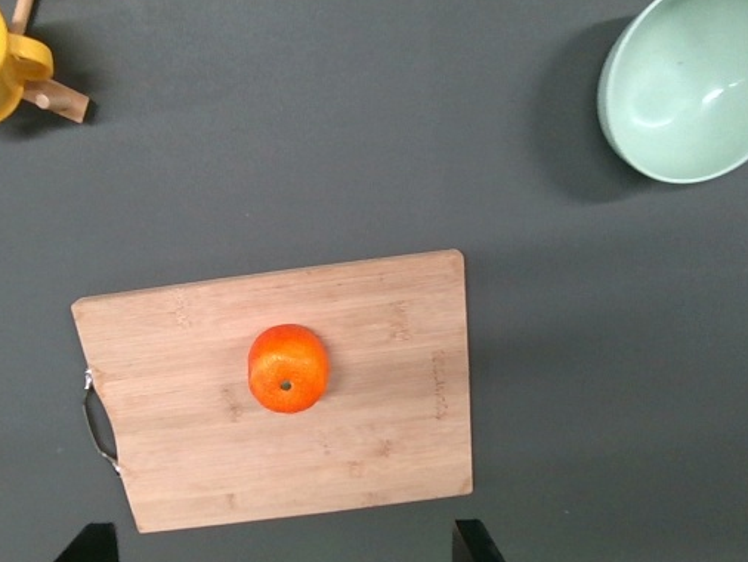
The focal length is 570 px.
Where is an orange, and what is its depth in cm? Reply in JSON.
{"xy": [287, 361], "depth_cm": 43.8}
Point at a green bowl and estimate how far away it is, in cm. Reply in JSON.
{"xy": [695, 85], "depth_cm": 43.6}
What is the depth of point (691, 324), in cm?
51.4
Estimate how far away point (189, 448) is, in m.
0.53
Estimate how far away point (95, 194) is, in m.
0.46
